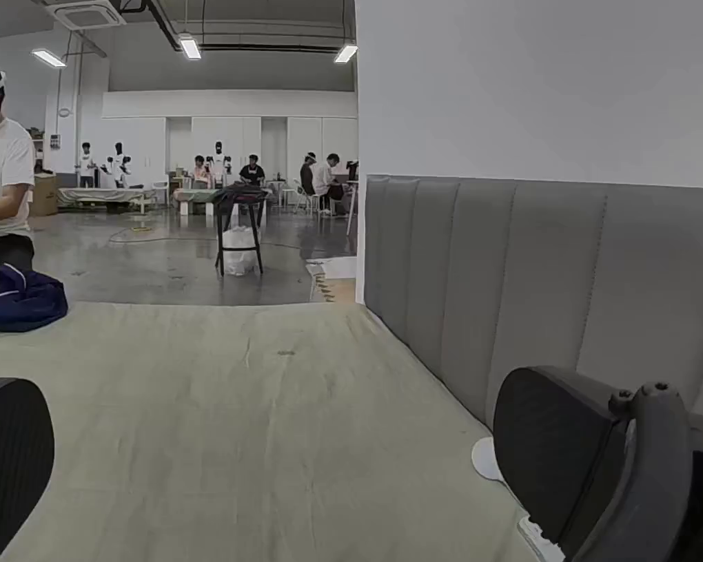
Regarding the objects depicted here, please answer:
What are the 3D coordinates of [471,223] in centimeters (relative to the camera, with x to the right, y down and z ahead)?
(19.7, -8.6, 62.4)

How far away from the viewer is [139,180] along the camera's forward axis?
658.7cm

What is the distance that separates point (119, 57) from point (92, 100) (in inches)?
44.49

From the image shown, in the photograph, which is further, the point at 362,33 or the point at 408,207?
the point at 362,33

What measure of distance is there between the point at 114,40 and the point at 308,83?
14.040 ft

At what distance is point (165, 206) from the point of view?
681.1 cm

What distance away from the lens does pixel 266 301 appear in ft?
8.757

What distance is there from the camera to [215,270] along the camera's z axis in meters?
3.421

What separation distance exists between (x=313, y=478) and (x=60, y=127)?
8.505m

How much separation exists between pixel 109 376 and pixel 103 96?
7885mm

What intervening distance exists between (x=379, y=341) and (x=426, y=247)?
27.3cm

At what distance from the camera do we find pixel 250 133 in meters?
7.023

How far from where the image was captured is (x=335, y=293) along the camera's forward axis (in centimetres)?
279.8

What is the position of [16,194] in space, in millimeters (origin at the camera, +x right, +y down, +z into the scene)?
(-1207, -250, 1043)

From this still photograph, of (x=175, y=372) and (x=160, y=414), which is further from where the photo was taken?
(x=175, y=372)

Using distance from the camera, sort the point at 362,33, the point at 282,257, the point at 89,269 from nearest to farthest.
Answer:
the point at 362,33
the point at 89,269
the point at 282,257

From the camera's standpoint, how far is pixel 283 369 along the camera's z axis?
2.538 ft

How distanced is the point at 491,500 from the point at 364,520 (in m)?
0.161

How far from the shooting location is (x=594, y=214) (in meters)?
0.393

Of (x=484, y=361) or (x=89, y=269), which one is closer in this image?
(x=484, y=361)

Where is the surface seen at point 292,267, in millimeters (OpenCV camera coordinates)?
(-550, -122, 3674)

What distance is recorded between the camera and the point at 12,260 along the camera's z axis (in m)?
1.055

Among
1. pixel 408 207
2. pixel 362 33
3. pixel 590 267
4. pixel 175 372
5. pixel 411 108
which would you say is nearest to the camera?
pixel 590 267
